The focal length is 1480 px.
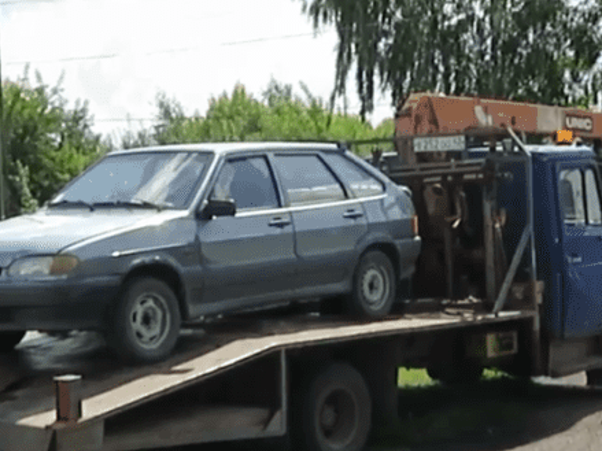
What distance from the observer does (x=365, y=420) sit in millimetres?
11067

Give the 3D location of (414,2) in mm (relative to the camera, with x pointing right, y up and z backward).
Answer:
(2921, 5715, -38054)

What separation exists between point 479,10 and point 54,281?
29.9 m

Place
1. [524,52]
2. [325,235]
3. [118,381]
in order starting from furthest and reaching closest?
[524,52]
[325,235]
[118,381]

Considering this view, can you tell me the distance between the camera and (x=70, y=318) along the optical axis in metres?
9.41

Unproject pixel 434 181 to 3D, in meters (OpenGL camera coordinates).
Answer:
(1.18, 0.39, -13.11)

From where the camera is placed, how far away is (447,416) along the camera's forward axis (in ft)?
41.3

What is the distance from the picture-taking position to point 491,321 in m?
12.3

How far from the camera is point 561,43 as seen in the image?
37.1m

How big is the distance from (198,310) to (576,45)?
28.2m

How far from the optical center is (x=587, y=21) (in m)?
37.0

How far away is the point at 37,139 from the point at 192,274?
164 feet

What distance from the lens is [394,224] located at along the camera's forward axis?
1192 cm

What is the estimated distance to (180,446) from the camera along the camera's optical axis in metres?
10.5

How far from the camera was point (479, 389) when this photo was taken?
14620 mm

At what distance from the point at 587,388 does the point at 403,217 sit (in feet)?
12.7

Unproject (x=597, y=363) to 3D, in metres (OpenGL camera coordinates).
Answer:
(2.80, -1.31, -13.82)

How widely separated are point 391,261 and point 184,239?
2444 mm

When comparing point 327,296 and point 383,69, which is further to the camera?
point 383,69

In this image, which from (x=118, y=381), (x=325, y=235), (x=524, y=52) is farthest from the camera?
(x=524, y=52)

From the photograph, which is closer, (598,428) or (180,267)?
(180,267)

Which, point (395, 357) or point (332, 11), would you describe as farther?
point (332, 11)

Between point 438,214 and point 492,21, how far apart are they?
25301mm
